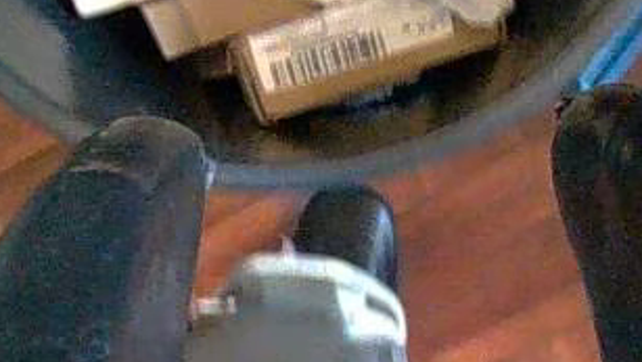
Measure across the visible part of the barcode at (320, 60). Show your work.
Physical size: about 4.6 cm
Endpoints: (273, 76), (384, 39)
Apparent size = sqrt((384 - 273)^2 + (76 - 39)^2) = 117 px
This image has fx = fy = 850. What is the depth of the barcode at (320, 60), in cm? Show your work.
Distance from the camera = focal length * physical size / apparent size = 850 * 4.6 / 117 = 33.4 cm
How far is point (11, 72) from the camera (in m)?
0.255
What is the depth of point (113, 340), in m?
0.061
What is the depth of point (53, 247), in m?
0.064
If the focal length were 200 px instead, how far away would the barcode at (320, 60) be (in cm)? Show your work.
Distance from the camera = focal length * physical size / apparent size = 200 * 4.6 / 117 = 7.9 cm
